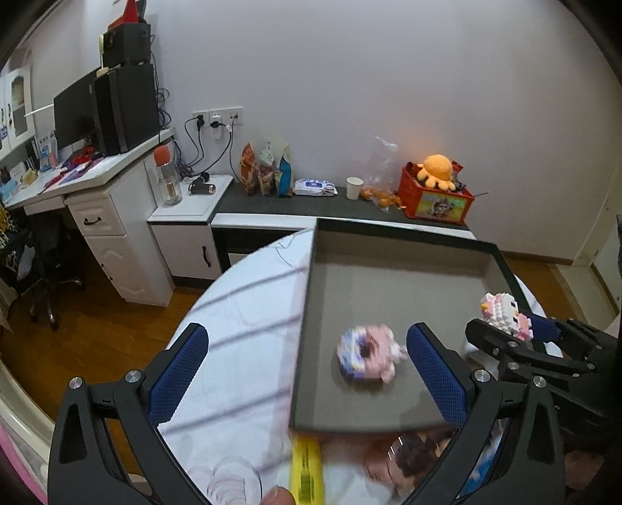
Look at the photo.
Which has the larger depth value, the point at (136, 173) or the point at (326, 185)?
point at (326, 185)
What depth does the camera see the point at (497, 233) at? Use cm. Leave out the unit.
130.2
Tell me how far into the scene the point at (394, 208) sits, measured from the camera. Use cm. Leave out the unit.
104.6
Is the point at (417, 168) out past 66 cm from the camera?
yes
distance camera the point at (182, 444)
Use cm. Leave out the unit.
14.1
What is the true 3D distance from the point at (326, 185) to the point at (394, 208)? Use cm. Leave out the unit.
33.8
